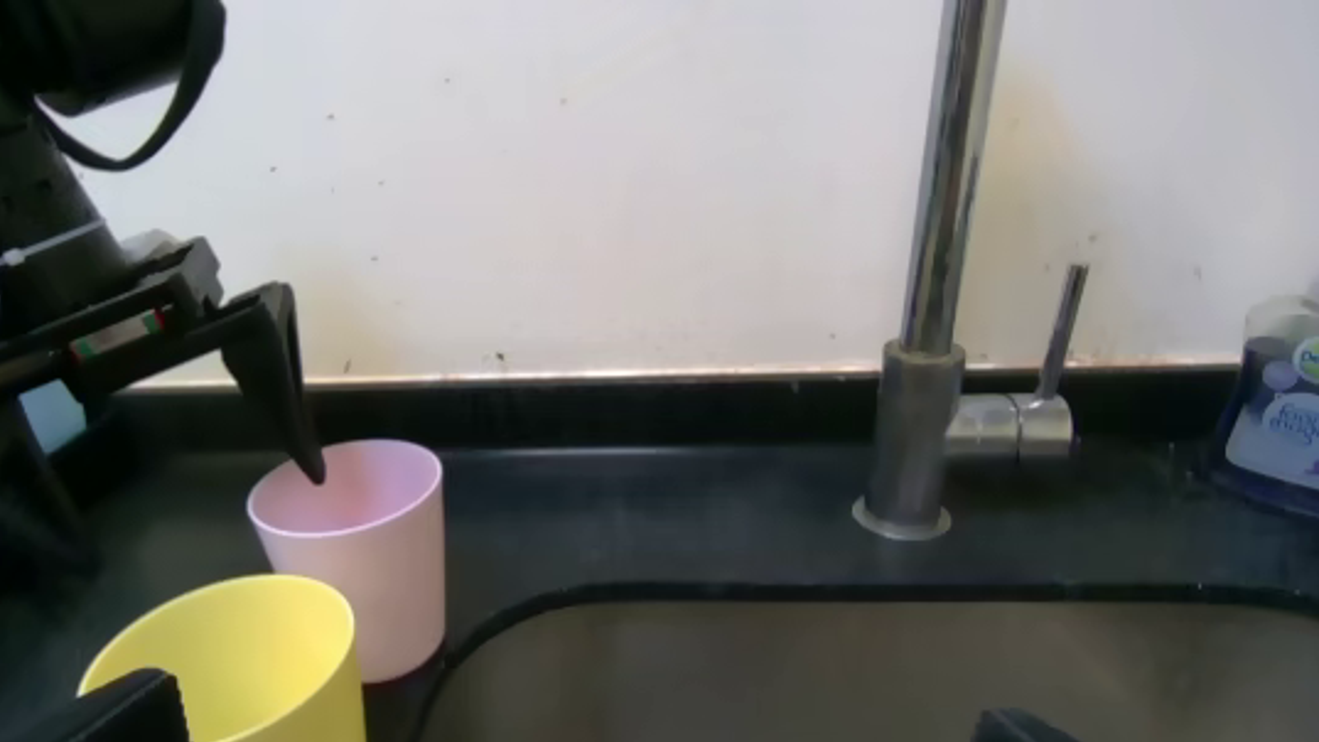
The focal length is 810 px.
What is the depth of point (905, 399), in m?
0.38
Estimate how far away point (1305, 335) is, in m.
0.39
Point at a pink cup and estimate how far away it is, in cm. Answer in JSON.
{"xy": [389, 554], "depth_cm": 30.3}
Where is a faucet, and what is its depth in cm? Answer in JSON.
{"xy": [939, 426], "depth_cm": 38.2}
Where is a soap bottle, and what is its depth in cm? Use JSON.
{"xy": [1283, 453], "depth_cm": 40.4}
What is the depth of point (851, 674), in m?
0.34
